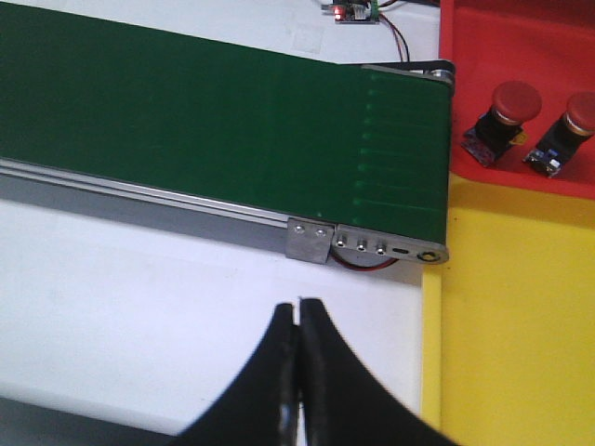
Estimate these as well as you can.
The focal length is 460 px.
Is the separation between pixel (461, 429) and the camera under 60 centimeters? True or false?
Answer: True.
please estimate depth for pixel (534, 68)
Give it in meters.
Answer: 0.485
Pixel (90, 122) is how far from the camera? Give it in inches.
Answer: 13.5
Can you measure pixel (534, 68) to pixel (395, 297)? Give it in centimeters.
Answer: 30.2
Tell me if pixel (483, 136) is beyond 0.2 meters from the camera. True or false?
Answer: True.
